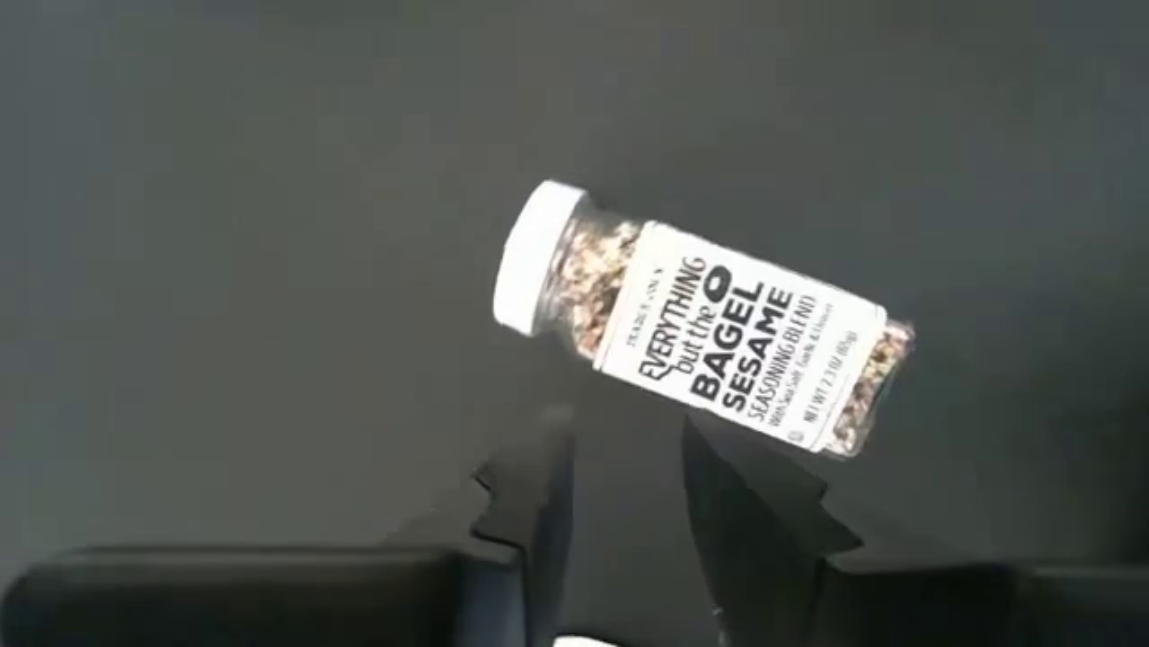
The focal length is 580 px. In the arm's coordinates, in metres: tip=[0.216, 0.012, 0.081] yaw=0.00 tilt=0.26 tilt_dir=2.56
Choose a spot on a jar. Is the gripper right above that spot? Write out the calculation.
Jar: pixel (704, 324)
Spot straight below the gripper: (654, 361)
Gap right in the image ≈ 0.012 m
Gap up in the image ≈ 0.010 m
Image right, in the arm's axes = (cos(yaw), sin(yaw)) = (cos(0.00), sin(0.00)) = (1.000, 0.000)
Image up, in the arm's axes = (-sin(yaw), cos(yaw)) = (0.000, 1.000)
Move = gap right × image right + gap up × image up = 0.012 × (1.000, 0.000) + 0.010 × (0.000, 1.000) = (0.012, 0.010) m
New position = tip + move = (0.216, 0.012) + (0.012, 0.010) = (0.228, 0.022) m
Length of the move = √(0.012² + 0.010²) = 0.016 m
Lined up (within 0.02 m)? 0.016 < 0.02, so yes
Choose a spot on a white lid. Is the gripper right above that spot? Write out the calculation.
White lid: pixel (535, 232)
Spot straight below the gripper: (654, 361)
Gap right in the image ≈ -0.033 m
Gap up in the image ≈ 0.033 m
Image right, in the arm's axes = (cos(yaw), sin(yaw)) = (cos(0.00), sin(0.00)) = (1.000, 0.000)
Image up, in the arm's axes = (-sin(yaw), cos(yaw)) = (0.000, 1.000)
Move = gap right × image right + gap up × image up = -0.033 × (1.000, 0.000) + 0.033 × (0.000, 1.000) = (-0.033, 0.033) m
New position = tip + move = (0.216, 0.012) + (-0.033, 0.033) = (0.183, 0.045) m
Length of the move = √((-0.033)² + 0.033²) = 0.047 m
Lined up (within 0.02 m)? 0.047 ≥ 0.02, so no
